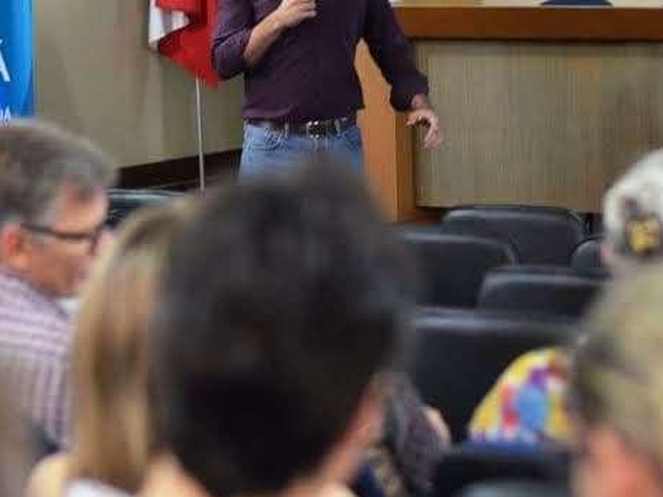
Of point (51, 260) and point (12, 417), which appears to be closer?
point (12, 417)

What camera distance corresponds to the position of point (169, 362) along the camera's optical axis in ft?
8.42

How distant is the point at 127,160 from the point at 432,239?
9679 millimetres

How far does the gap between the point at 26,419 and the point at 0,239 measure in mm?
588

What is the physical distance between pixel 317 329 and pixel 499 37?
10.2 metres

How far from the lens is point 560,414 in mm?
4393

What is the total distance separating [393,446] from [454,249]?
3.07m

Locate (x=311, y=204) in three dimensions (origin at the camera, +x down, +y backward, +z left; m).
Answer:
(-0.03, -2.62, 0.01)

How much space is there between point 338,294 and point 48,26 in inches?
538

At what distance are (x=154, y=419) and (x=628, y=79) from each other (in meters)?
9.68

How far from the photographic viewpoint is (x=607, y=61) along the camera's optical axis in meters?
12.5

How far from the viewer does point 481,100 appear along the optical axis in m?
12.8

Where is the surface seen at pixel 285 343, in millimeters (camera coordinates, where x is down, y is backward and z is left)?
(68, -2517, 33)

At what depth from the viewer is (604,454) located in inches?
97.7

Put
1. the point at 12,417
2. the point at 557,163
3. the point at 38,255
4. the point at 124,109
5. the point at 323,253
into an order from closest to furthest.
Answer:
the point at 12,417 < the point at 323,253 < the point at 38,255 < the point at 557,163 < the point at 124,109

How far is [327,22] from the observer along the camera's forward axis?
1038cm

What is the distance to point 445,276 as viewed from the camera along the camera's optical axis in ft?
24.2

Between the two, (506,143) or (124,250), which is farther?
(506,143)

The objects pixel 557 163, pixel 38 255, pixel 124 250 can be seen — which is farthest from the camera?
pixel 557 163

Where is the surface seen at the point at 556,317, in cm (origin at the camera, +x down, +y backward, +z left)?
(11, -551, -35)

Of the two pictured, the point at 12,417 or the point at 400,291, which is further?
the point at 400,291

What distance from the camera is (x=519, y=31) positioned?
12.6 meters

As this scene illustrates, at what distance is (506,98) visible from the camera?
501 inches
